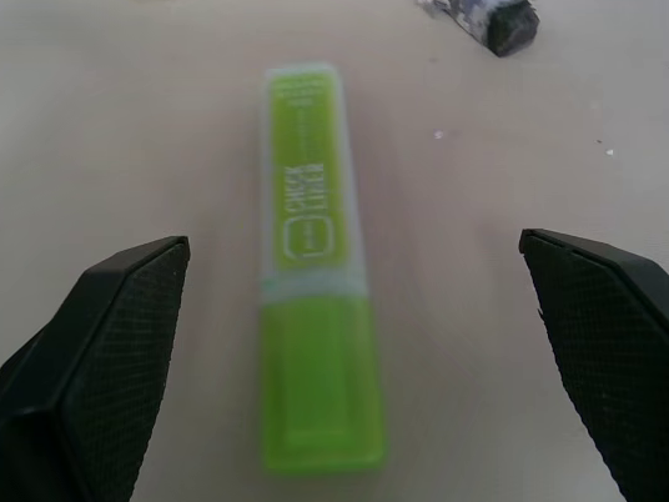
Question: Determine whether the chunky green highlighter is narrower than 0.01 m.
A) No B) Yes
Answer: A) No

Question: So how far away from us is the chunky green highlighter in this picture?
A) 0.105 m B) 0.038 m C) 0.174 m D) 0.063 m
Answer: A) 0.105 m

